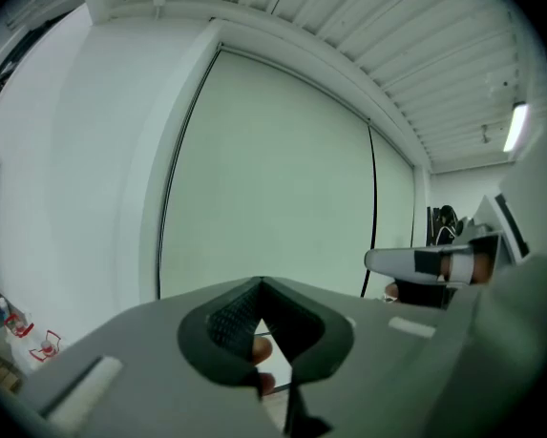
Query: Work out how far the point at (356, 187) is from the point at (352, 168). (Unit: centimetres) No need to be exact. Tell me briefly.
Result: ~17 cm
Query: From the camera, how far is the point at (359, 171)? (Unit: centimetres) No need to be exact. Tell me briefly.
Result: 115 cm.
Query: Need depth of the point at (327, 258) from the camera. (Unit: centimetres) No need to be exact. Tell me briefly.
Result: 96 cm, roughly.
Query: How much larger is the depth of the point at (356, 187) than that of the point at (292, 151)? (Unit: centimetres) No need to be exact. Tell me briefly.
Result: The point at (356, 187) is 27 cm farther back.
Query: The point at (297, 125) and the point at (352, 168): which of them is farther from the lens? Tell me briefly.
Result: The point at (352, 168) is deeper.
